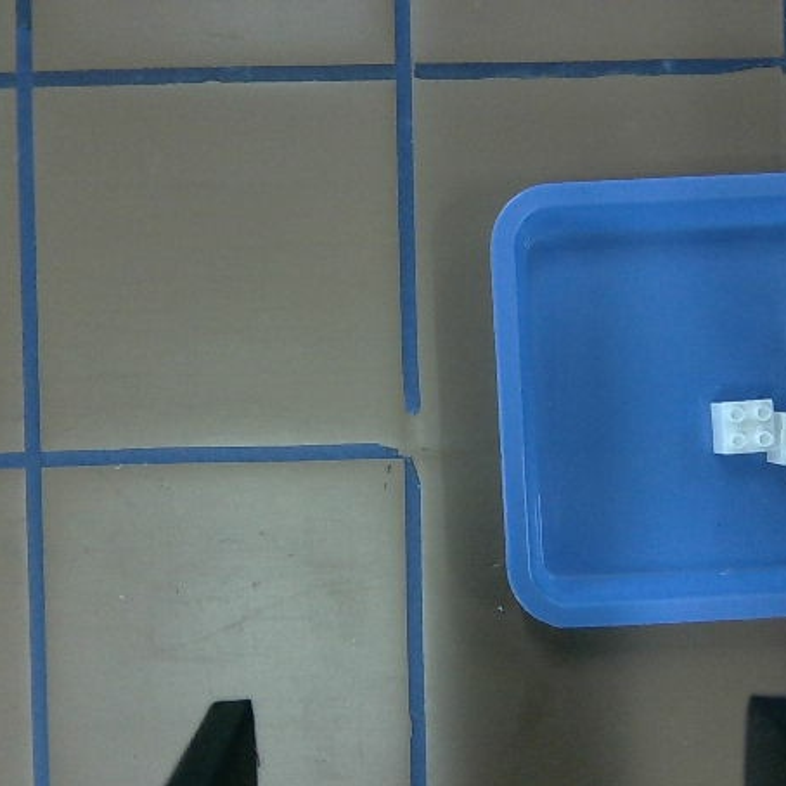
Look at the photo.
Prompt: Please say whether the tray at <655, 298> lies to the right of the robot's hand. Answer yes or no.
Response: Yes

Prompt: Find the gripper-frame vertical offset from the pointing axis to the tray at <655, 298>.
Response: 9cm up

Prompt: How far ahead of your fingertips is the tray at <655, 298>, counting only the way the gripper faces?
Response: 36cm

